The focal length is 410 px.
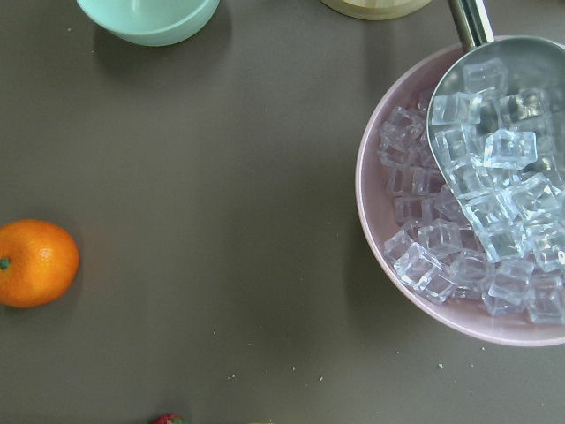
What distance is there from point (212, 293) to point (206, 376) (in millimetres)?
70

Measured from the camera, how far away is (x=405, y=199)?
0.332 metres

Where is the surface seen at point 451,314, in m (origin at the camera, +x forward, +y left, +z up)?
(0.281, -0.115, -0.071)

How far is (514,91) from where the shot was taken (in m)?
0.274

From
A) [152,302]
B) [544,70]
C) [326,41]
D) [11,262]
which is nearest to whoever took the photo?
[544,70]

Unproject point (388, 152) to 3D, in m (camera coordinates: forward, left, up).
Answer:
(0.312, -0.080, 0.045)

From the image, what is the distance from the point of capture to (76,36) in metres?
0.403

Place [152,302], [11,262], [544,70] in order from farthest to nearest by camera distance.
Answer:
[152,302], [11,262], [544,70]

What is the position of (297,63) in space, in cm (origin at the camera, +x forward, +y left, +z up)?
(38.3, -1.3, 13.9)

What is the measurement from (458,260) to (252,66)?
24.9cm

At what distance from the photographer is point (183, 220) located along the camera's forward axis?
369 mm

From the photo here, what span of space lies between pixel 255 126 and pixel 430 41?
0.180 meters

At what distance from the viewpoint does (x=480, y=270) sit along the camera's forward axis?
282mm

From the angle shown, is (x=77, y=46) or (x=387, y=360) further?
(x=77, y=46)

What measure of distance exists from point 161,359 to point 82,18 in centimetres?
33.8

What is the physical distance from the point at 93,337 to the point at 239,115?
0.238 meters

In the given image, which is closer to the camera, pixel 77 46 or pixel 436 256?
pixel 436 256

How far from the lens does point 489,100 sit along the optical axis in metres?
0.275

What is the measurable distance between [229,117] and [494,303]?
10.51 inches

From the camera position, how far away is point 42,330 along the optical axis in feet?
1.191

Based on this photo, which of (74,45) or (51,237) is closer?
(51,237)

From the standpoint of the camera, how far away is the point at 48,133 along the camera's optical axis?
39.0 centimetres

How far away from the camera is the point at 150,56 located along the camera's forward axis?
395 mm
